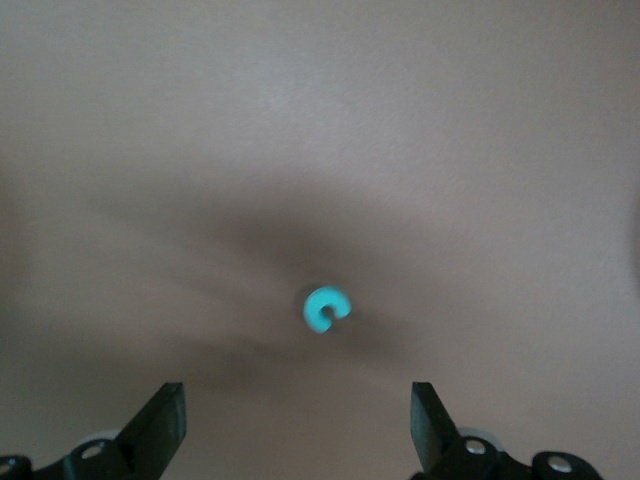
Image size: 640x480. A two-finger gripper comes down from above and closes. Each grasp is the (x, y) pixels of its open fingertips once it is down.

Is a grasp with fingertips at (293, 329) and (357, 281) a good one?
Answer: Yes

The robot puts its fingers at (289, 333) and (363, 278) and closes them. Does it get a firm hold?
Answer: Yes

